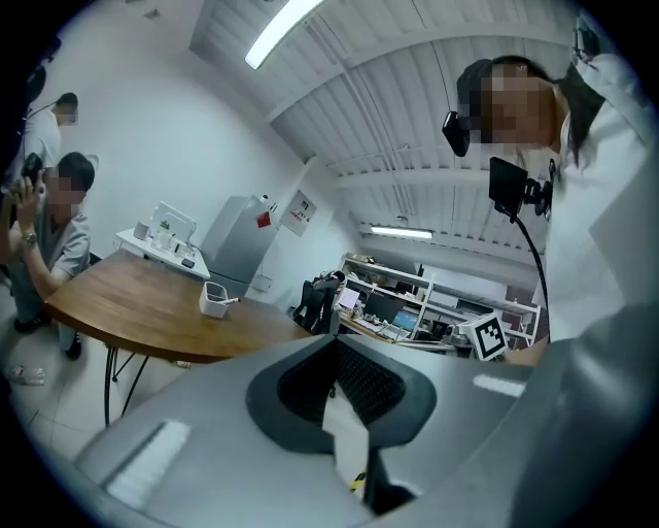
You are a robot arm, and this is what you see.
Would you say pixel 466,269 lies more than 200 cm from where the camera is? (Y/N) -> Y
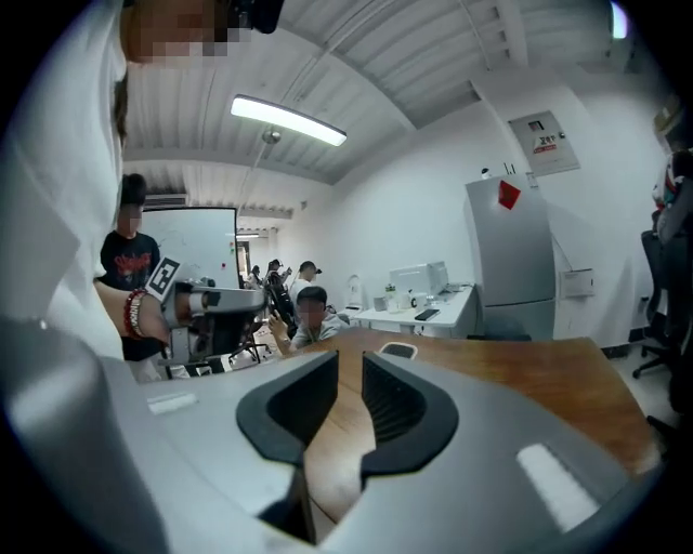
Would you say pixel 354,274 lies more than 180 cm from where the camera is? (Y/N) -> Y
